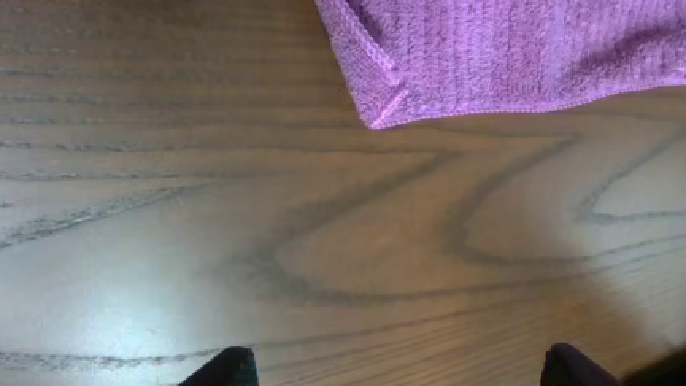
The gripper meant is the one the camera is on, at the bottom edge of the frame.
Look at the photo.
- Is the robot's tool lined up with the pink-purple cloth located at <510, 5>, allowing 3.6 cm of error?
1) No
2) Yes
- 1
- Forward gap along the approach axis between gripper tips and the pink-purple cloth located at <510, 5>?
1) 5.1 cm
2) 9.2 cm
3) 16.7 cm
4) 2.8 cm
- 3
